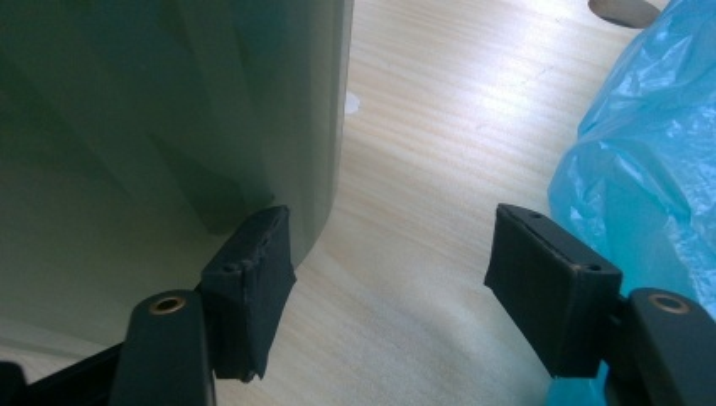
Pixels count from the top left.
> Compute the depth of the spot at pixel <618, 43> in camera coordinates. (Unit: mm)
Around 240 mm.
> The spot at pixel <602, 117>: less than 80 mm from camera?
no
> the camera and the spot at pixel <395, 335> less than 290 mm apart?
yes
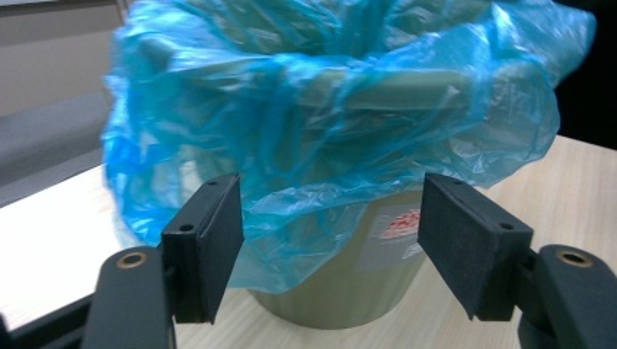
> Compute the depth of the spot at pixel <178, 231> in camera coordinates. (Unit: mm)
Around 68 mm.
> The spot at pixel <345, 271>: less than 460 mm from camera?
yes
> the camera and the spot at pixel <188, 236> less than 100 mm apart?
yes
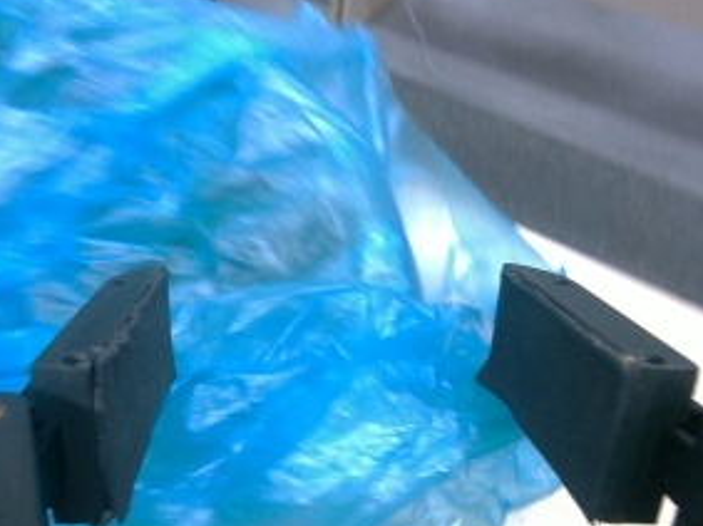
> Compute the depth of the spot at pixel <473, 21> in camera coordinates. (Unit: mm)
Around 1870 mm.
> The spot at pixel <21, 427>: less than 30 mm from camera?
no
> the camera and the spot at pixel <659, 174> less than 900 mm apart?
no
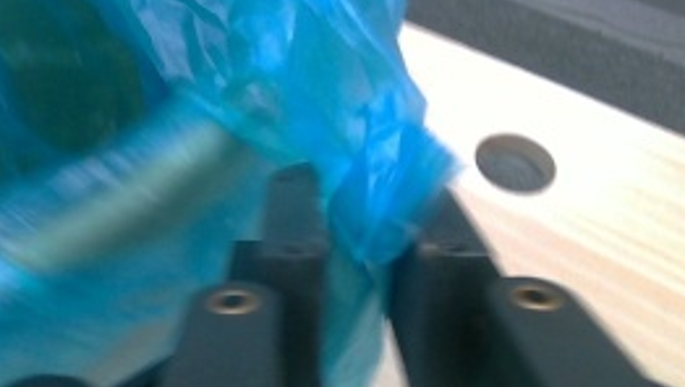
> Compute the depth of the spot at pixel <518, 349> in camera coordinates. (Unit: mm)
Around 63 mm.
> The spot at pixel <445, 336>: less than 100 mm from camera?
yes
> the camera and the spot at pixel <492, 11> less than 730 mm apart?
no
